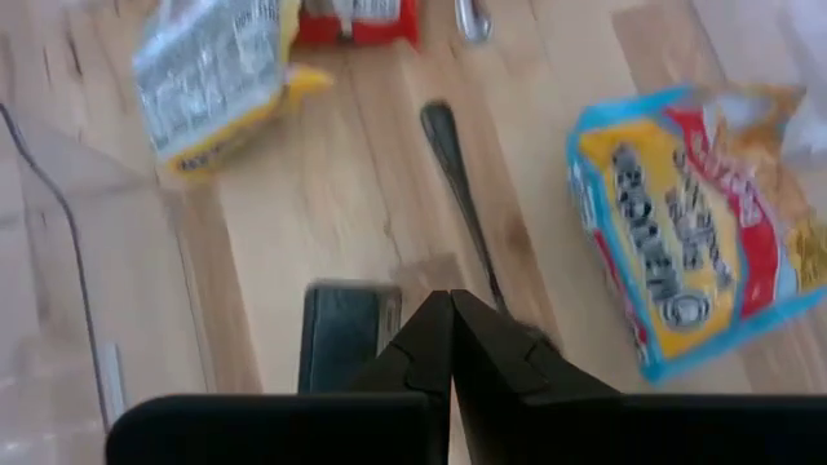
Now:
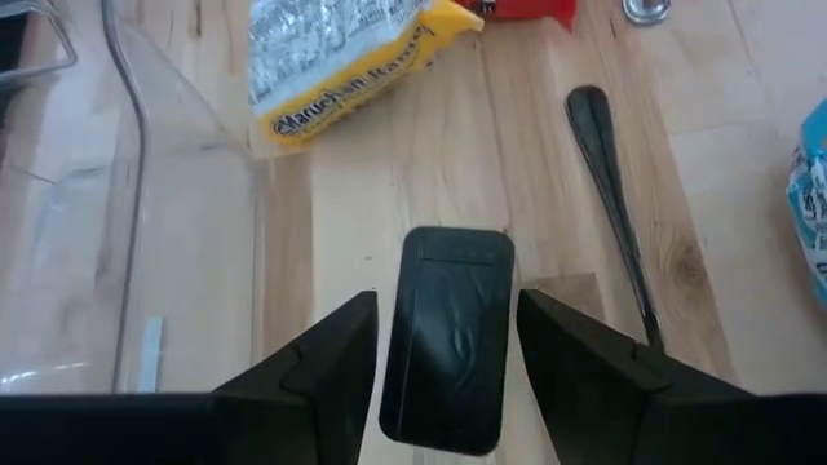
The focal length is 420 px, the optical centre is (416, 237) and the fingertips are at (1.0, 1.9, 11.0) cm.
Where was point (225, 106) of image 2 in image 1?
[127, 148]
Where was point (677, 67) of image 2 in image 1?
[502, 81]
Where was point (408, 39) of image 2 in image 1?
[278, 102]
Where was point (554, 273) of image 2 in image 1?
[426, 257]
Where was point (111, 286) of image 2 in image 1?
[58, 323]
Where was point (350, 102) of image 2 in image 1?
[242, 140]
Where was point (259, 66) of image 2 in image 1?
[152, 117]
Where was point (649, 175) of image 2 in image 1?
[487, 171]
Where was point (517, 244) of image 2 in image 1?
[396, 238]
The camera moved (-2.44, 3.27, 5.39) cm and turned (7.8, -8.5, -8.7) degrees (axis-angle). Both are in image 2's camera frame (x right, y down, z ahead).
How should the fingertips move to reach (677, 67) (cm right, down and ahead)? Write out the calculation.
Same point in image 1: (502, 81)
Lens distortion: small
Without the rotation = (502, 81) rotated by (-7.8, 8.5, 8.7) degrees = (583, 157)
Disparity in x = 583 - 677 = -94 px
Pixels from centre = 583 - 416 = 167 px
Depth = (focal length * move right - pixels from centre * move ahead) / disparity = (420 * (-2.44) - 167 * 5.39) / (-94) = (-1024.8 - 900.13) / (-94) = -1924.93 / (-94) = 20.5 cm
Right of the camera: about 13.0 cm
Down from the camera: about -8.3 cm
From the fingertips = (right, down, depth) - fingertips = (13.0, -8.3, 20.5) - (1.0, 1.9, 11.0) = (12.0, -10.2, 9.5) cm
Between the fingers? no
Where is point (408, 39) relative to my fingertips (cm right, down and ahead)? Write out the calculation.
Same point in image 1: (278, 102)
Lens distortion: small
Without the rotation = (278, 102) rotated by (-7.8, 8.5, 8.7) degrees = (364, 153)
Disparity in y = 153 - 39 = 114 px
Pixels from centre = 153 - 237 = -84 px
Depth = (focal length * move down - pixels from centre * move ahead) / disparity = (420 * 3.27 - (-84) * 5.39) / 114 = (1373.4 - (-452.76)) / 114 = 1826.16 / 114 = 16.0 cm
Right of the camera = (x - centre x) * depth / focal length = (408 - 416) * 16.0 / 420 = -0.3 cm
Down from the camera = (y - centre y) * depth / focal length = (39 - 237) * 16.0 / 420 = -7.5 cm
From the fingertips = (right, down, depth) - fingertips = (-0.3, -7.5, 16.0) - (1.0, 1.9, 11.0) = (-1.3, -9.4, 5.0) cm
Between the fingers? no
